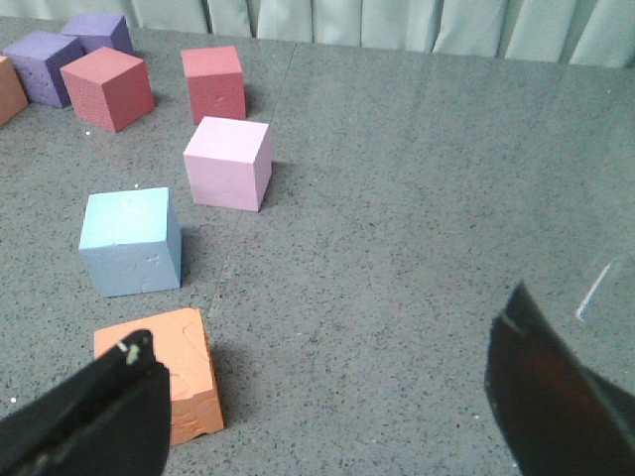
Relative to the gripper, the smoother blue block seen at <132, 241> is on the left.
Projected onto the approach axis, the distance from the fingertips to the smoother blue block seen at <132, 241> comes to 229 millimetres.
